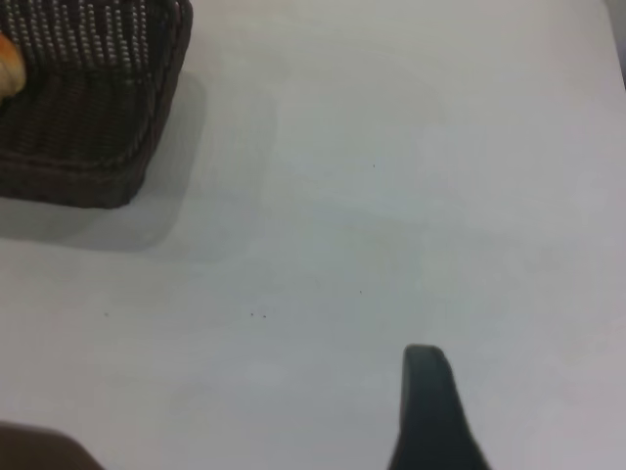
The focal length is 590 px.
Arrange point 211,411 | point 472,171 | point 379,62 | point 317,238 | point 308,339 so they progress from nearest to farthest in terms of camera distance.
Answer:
point 211,411 → point 308,339 → point 317,238 → point 472,171 → point 379,62

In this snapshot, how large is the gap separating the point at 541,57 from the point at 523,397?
370 mm

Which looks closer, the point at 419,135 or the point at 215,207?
the point at 215,207

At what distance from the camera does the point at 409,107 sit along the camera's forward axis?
57.8cm

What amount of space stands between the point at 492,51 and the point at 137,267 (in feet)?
1.391

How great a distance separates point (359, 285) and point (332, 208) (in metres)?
0.076

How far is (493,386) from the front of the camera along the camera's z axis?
44.1 cm

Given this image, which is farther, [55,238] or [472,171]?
[472,171]

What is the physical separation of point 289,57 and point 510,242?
11.09 inches

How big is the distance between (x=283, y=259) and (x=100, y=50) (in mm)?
259

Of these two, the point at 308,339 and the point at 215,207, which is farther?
the point at 215,207

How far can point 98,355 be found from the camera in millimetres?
430

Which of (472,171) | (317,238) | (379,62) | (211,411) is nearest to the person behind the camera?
(211,411)

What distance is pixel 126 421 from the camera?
408 millimetres

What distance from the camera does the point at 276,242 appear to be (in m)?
0.489

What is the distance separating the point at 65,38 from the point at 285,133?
8.34 inches

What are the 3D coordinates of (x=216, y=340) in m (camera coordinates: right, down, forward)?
(-0.068, 0.074, 0.442)

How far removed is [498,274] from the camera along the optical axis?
1.607 ft

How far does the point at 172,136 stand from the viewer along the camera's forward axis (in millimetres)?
537

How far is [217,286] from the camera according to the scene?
46.5 centimetres

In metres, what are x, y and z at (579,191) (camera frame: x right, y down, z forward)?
(0.245, -0.044, 0.541)

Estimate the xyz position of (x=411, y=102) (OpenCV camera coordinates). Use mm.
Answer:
(101, -134, 582)

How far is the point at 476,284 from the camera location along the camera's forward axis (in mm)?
483
